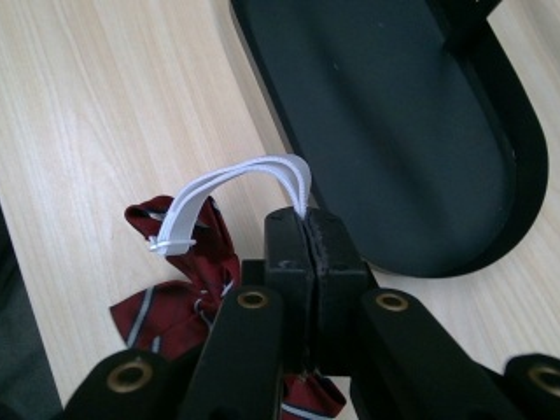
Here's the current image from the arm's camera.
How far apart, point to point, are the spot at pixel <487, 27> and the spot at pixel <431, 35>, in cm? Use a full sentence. A string stretched from the spot at pixel <487, 27> to the spot at pixel <431, 35> would measure 4.1cm.
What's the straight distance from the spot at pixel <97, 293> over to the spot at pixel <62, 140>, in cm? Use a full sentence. The distance of the spot at pixel <97, 293> from the spot at pixel <62, 140> is about 11.0cm.
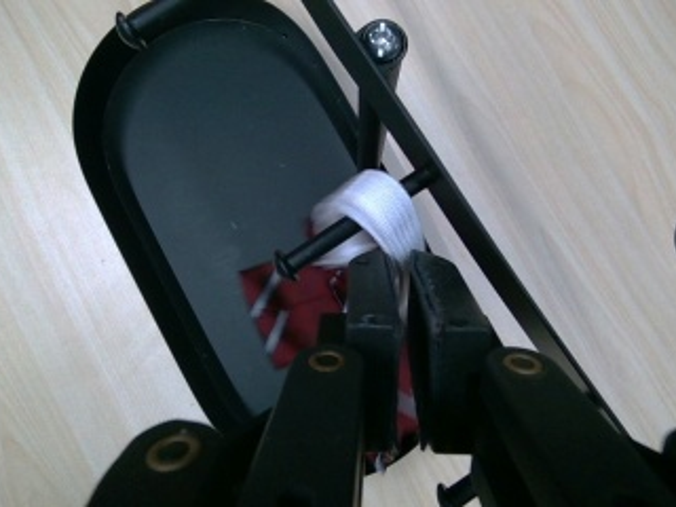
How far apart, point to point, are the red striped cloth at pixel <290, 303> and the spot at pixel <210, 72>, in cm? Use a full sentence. A string stretched from the red striped cloth at pixel <290, 303> to the spot at pixel <210, 72> would measure 15.5cm.
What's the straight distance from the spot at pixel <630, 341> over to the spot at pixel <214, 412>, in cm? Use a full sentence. The distance of the spot at pixel <630, 341> from the spot at pixel <214, 412> is about 26.2cm.
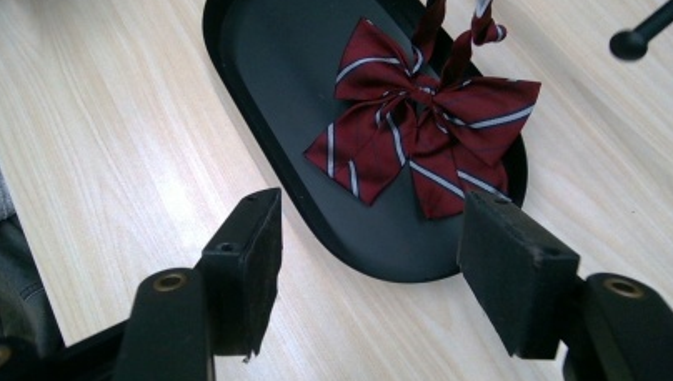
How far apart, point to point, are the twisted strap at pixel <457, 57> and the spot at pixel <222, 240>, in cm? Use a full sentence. A string stretched from the twisted strap at pixel <457, 57> to the spot at pixel <222, 240> would measure 19.6cm.
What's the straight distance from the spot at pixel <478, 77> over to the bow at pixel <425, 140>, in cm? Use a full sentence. The distance of the spot at pixel <478, 77> from the bow at pixel <425, 140> is about 5.3cm.
